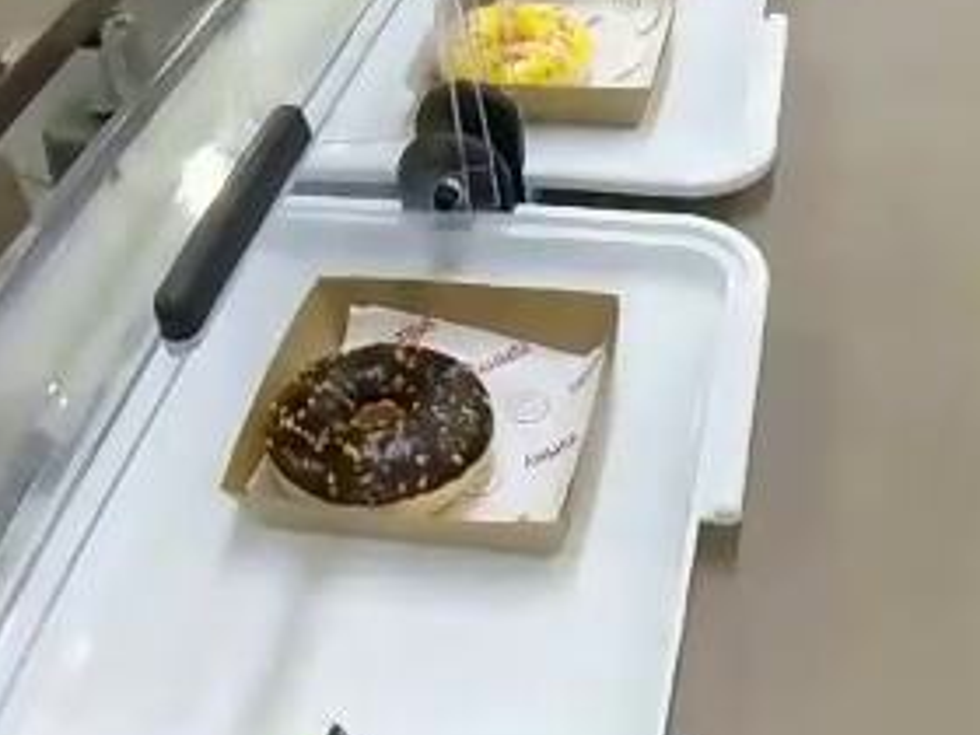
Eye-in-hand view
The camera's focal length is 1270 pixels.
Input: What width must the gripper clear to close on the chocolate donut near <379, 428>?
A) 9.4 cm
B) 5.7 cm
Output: A) 9.4 cm
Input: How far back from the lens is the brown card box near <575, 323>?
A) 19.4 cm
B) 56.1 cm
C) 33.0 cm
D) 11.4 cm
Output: B) 56.1 cm
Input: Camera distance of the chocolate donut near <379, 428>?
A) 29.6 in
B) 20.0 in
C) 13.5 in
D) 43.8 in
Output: B) 20.0 in
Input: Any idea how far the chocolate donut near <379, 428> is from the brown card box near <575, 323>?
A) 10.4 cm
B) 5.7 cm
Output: A) 10.4 cm
